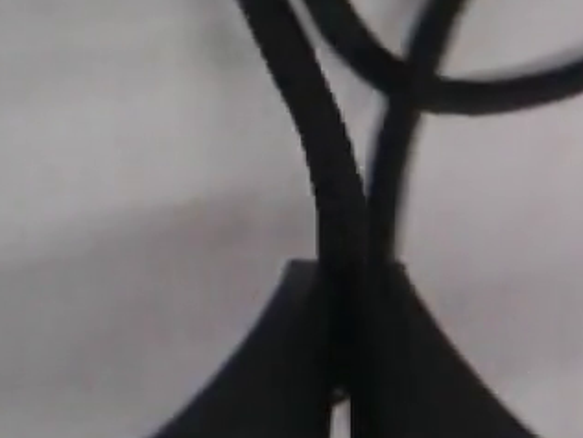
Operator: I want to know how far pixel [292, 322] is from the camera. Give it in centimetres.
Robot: about 9.9 cm
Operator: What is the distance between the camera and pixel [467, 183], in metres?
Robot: about 0.177 m
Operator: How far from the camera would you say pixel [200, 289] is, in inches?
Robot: about 6.7 in
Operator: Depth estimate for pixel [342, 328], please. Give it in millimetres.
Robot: about 107 mm
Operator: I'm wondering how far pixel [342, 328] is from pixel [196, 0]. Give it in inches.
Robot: about 2.6 in
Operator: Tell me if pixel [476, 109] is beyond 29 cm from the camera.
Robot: no
